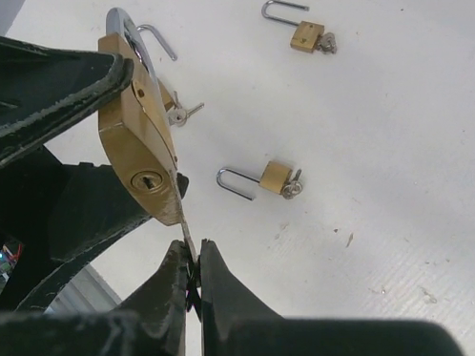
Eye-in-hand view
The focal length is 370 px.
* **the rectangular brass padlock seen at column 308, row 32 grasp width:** 2.8 centimetres.
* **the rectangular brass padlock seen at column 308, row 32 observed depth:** 39.6 centimetres.
